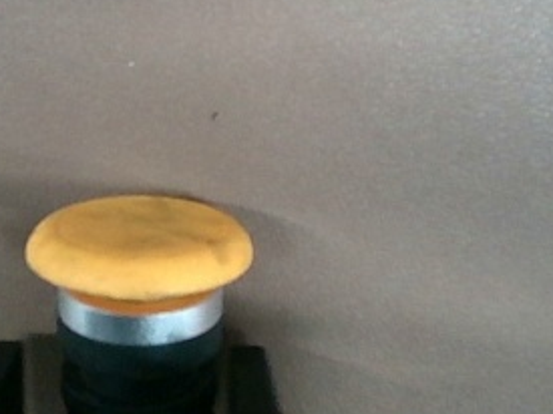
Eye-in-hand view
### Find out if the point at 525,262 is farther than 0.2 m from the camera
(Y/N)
N.

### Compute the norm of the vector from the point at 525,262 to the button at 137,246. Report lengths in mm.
About 78 mm.

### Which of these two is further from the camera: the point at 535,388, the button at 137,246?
The point at 535,388.

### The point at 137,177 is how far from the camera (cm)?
About 15.0 cm.

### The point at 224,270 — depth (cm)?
About 12.8 cm.

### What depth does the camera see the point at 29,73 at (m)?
About 0.142 m.

